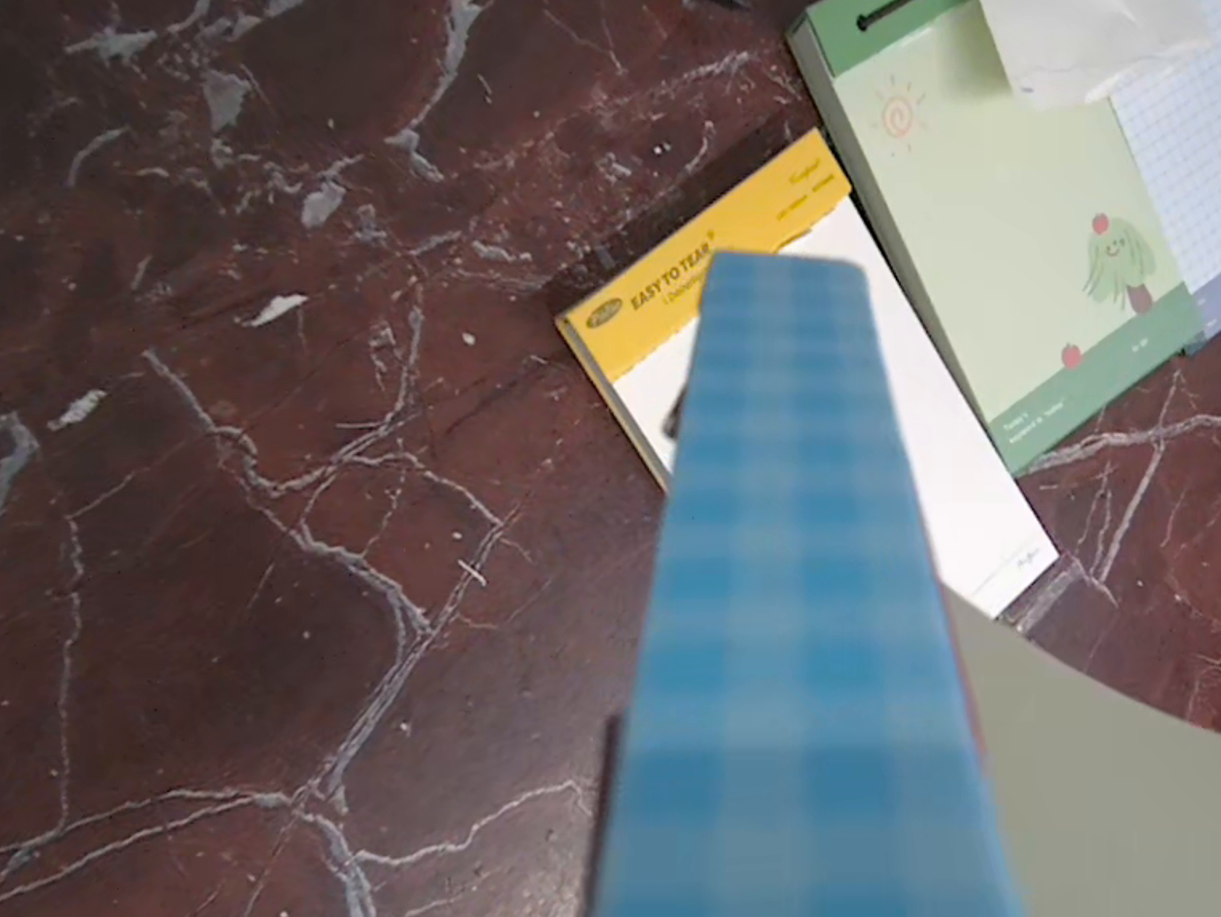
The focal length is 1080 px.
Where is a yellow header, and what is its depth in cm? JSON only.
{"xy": [785, 199], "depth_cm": 30.5}
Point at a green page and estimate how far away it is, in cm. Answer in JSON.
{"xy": [1010, 206], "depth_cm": 33.5}
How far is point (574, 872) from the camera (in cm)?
30.0
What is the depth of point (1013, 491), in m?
0.338
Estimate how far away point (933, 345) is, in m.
0.335
